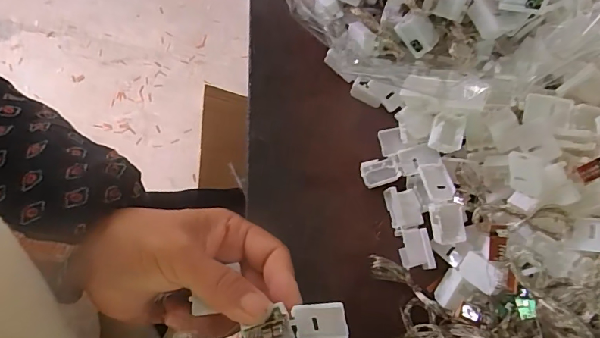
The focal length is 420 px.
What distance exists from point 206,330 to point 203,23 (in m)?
1.08

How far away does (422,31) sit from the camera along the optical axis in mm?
281

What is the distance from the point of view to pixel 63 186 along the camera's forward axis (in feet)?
0.80

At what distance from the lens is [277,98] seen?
0.32 meters

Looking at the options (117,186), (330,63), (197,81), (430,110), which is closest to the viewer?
(117,186)

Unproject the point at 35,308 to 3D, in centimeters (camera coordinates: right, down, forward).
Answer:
(-13.4, 7.1, 21.3)

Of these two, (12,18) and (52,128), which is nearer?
(52,128)

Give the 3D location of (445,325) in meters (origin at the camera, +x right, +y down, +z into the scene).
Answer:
(0.091, 0.098, 0.266)

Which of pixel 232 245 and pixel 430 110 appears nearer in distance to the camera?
pixel 232 245

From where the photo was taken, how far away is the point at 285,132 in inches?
12.35

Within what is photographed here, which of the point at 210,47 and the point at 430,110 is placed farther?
the point at 210,47

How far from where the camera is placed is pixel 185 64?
1.13 meters

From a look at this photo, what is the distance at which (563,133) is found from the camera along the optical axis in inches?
10.26

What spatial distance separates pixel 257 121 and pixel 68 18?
1097mm

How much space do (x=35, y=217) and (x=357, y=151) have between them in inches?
8.19

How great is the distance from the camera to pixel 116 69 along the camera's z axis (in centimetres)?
110.1

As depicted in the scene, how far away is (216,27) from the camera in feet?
3.83

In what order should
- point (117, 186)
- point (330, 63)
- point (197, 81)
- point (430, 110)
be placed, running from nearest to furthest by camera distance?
point (117, 186)
point (430, 110)
point (330, 63)
point (197, 81)

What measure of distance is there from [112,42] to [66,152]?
99.8 centimetres

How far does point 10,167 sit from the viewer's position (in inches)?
9.88

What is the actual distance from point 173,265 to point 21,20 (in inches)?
48.28

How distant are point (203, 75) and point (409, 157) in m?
0.92

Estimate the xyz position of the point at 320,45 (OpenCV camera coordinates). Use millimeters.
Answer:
(16, -97, 332)
